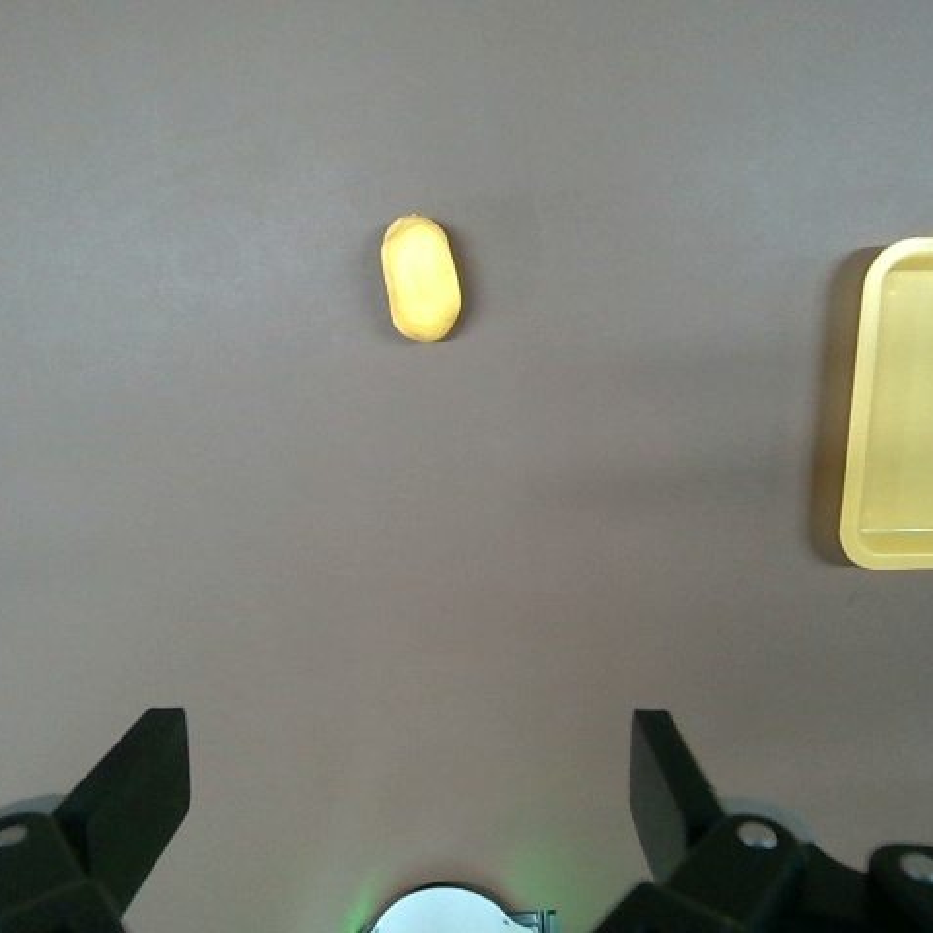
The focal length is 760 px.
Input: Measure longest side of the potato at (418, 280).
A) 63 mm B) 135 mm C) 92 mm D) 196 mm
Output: C) 92 mm
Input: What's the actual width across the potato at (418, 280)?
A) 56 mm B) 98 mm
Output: A) 56 mm
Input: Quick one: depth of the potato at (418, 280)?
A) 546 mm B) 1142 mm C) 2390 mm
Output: A) 546 mm
